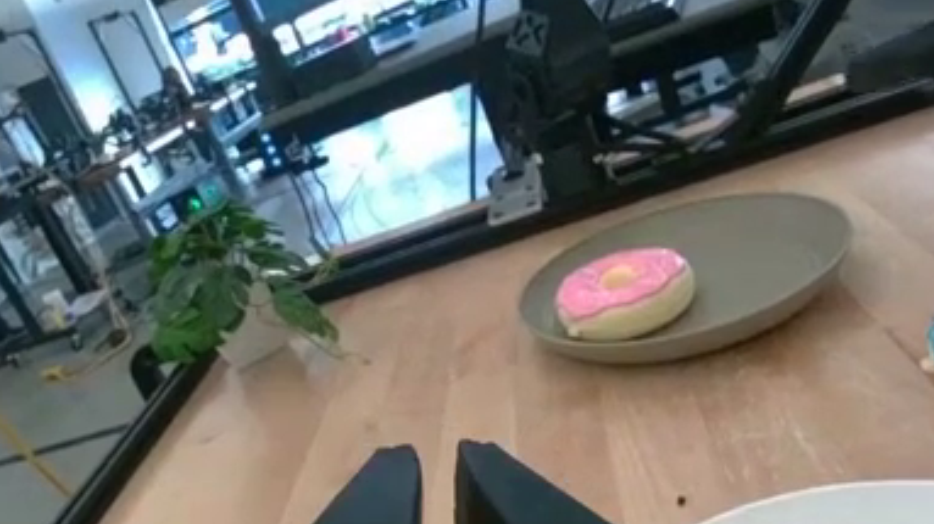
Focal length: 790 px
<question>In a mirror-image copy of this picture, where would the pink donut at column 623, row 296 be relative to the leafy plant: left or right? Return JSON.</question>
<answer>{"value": "left"}</answer>
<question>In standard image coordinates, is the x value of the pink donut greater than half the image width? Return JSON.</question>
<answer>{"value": "yes"}</answer>
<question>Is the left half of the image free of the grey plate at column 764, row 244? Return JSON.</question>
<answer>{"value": "yes"}</answer>
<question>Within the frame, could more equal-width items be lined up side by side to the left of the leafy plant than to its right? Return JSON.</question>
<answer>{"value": "no"}</answer>
